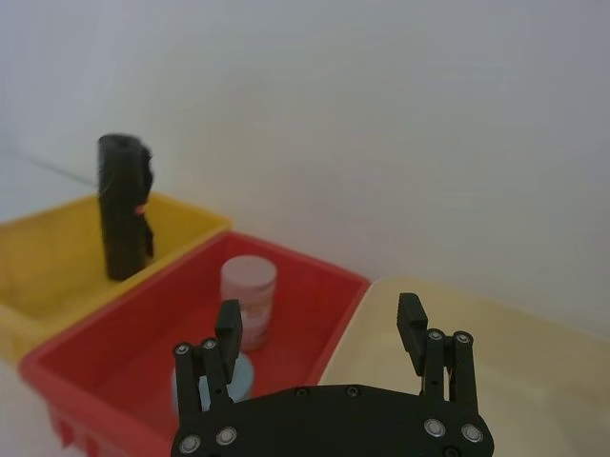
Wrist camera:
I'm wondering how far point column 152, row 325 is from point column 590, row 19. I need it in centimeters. Best guess: 45.7 centimeters.
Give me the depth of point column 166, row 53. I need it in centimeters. Roughly 49.4 centimeters.
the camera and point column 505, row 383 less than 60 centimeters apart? Yep.
